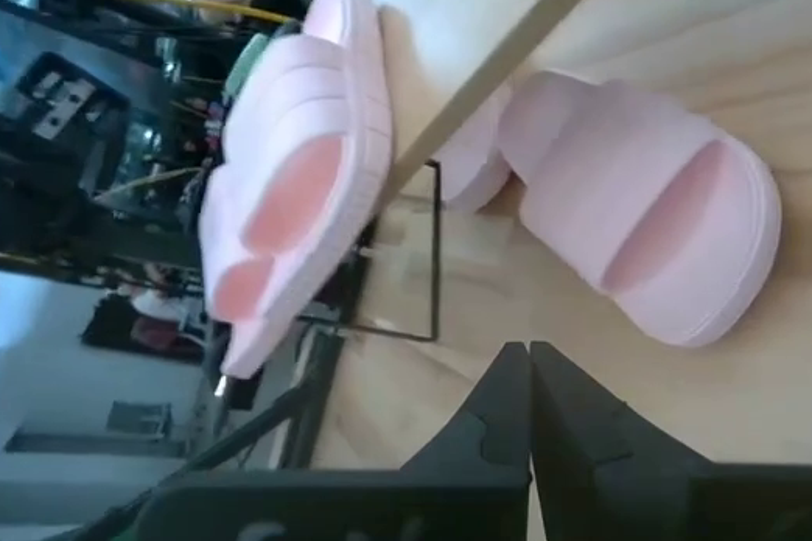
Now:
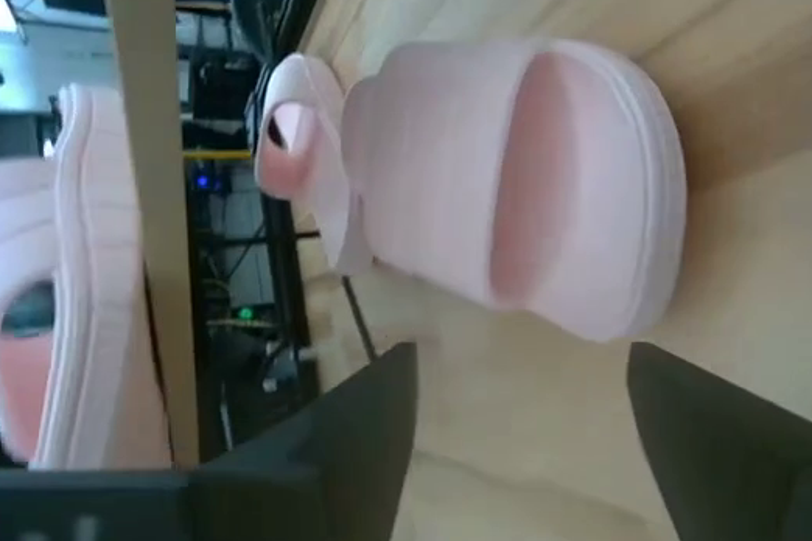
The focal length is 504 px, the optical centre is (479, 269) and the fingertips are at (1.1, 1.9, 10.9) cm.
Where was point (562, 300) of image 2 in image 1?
[644, 304]
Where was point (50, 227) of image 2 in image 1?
[343, 102]
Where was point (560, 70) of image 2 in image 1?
[722, 156]
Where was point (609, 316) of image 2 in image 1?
[678, 327]
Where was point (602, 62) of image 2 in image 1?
[752, 164]
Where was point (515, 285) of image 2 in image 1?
[617, 280]
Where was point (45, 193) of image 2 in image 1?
[337, 74]
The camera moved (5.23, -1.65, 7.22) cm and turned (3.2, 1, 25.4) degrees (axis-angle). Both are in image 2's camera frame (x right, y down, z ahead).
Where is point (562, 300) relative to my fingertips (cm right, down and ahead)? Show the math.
In image 1: (644, 304)
Lens distortion: small
With the camera's turn undone = (644, 304) rotated by (-3.2, -1, -25.4) degrees = (640, 259)
Parallax in x = 640 - 562 = 78 px
Pixels from centre = 640 - 479 = 161 px
Depth = (focal length * move right - pixels from centre * move ahead) / parallax = (504 * 5.23 - 161 * 7.22) / 78 = (2635.92 - 1162.42) / 78 = 1473.5 / 78 = 18.9 cm
Right of the camera = (x - centre x) * depth / focal length = (562 - 479) * 18.9 / 504 = 3.1 cm
Down from the camera = (y - centre y) * depth / focal length = (300 - 269) * 18.9 / 504 = 1.2 cm
From the fingertips = (right, down, depth) - fingertips = (3.1, 1.2, 18.9) - (1.1, 1.9, 10.9) = (2.0, -0.7, 8.0) cm
Between the fingers? no
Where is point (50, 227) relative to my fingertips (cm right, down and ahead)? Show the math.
In image 1: (343, 102)
Lens distortion: small
With the camera's turn undone = (343, 102) rotated by (-3.2, -1, -25.4) degrees = (284, 206)
Parallax in x = 284 - 50 = 234 px
Pixels from centre = 284 - 479 = -195 px
Depth = (focal length * move right - pixels from centre * move ahead) / parallax = (504 * 5.23 - (-195) * 7.22) / 234 = (2635.92 - (-1407.9)) / 234 = 4043.82 / 234 = 17.3 cm
Right of the camera ~ -14.9 cm
Down from the camera ~ -1.5 cm
From the fingertips = (right, down, depth) - fingertips = (-14.9, -1.5, 17.3) - (1.1, 1.9, 10.9) = (-16.0, -3.4, 6.4) cm
Between the fingers? no
